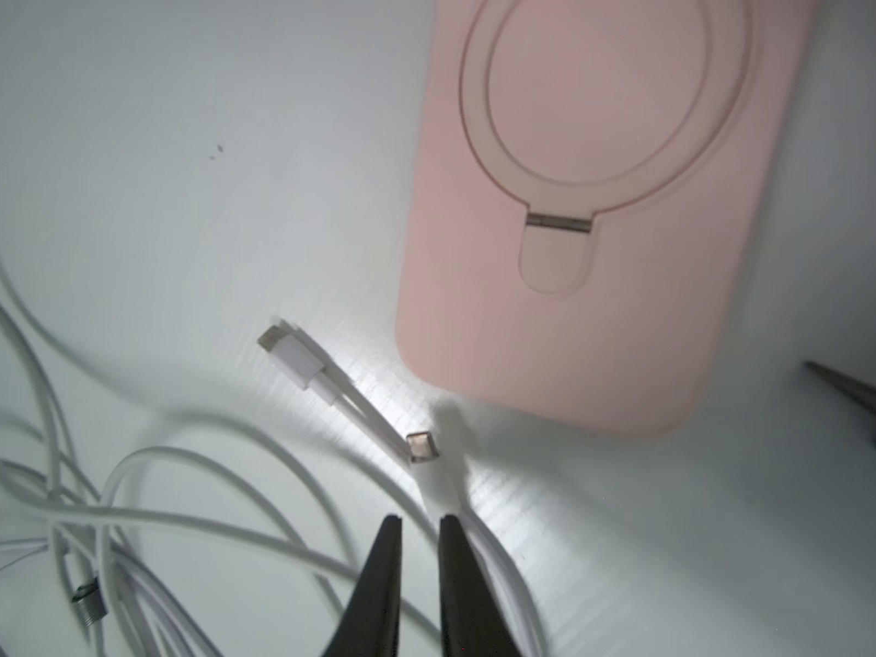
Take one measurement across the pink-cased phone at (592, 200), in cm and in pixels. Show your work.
Actual span ≈ 7.7 cm
Edge pixels: (415, 177), (752, 221)
Span in the image = √((752 − 415)² + (221 − 177)²) = 340 px
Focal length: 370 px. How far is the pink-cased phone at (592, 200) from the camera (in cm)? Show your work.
Distance = focal length × actual span ÷ span in the image = 370 × 7.7 ÷ 340 = 8.4 cm
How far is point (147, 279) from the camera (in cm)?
14.7
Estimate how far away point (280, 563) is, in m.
0.15
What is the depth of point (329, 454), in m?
0.13
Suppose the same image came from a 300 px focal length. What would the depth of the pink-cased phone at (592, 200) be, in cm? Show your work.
Distance = focal length × actual span ÷ span in the image = 300 × 7.7 ÷ 340 = 6.8 cm
